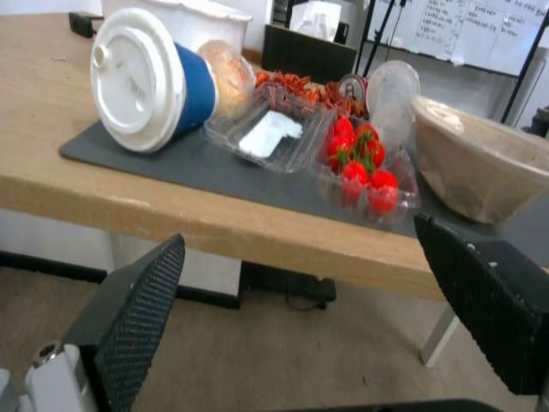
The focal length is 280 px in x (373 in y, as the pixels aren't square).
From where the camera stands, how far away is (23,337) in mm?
864

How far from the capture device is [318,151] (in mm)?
259

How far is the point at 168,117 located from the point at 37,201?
10.3cm

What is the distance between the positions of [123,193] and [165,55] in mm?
88

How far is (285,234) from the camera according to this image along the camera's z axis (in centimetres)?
21.0

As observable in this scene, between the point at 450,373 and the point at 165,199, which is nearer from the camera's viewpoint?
the point at 165,199

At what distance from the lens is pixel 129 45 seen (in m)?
0.218

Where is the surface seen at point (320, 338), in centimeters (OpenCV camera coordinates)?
(17.7, 37.6, 110.4)

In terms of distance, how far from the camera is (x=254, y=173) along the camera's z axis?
0.876 ft

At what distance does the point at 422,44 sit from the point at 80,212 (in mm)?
2826

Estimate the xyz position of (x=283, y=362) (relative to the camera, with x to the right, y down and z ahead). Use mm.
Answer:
(27, 403, 996)

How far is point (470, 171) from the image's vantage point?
25.3 cm

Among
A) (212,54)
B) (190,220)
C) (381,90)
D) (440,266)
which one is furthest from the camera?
(381,90)

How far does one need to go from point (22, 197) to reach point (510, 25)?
331.5 centimetres

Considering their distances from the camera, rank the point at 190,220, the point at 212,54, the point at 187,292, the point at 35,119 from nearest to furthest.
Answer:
the point at 190,220
the point at 35,119
the point at 212,54
the point at 187,292

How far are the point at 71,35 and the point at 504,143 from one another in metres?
0.705

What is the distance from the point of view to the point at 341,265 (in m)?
0.213

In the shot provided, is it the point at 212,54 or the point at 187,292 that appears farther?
the point at 187,292

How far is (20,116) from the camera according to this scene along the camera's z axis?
257mm

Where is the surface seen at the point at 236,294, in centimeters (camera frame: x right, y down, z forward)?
(-15.3, 24.4, 109.2)

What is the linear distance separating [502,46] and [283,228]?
3185mm

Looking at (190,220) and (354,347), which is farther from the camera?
(354,347)

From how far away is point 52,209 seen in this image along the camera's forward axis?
19.8cm
